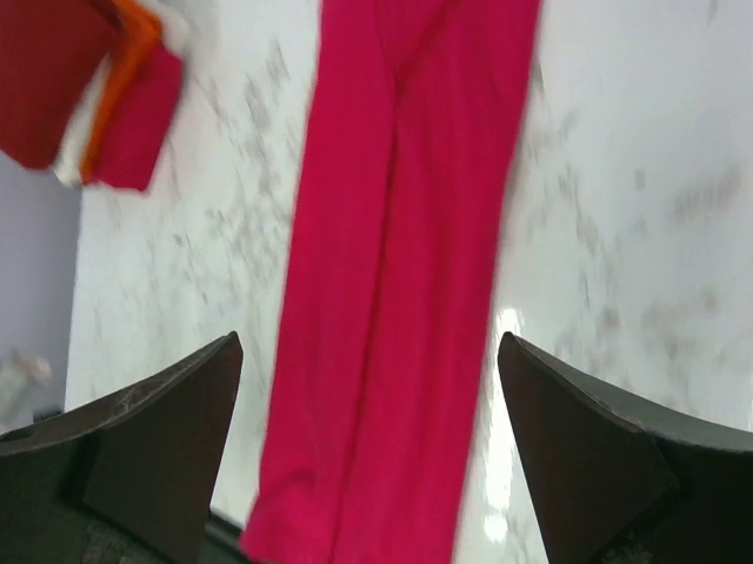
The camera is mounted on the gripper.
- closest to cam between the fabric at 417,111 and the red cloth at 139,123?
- the fabric
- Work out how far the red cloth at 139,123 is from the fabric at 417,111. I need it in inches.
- I get 15.2 inches.
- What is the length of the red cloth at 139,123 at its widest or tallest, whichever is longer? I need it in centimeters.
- It comes to about 17.6 centimeters.
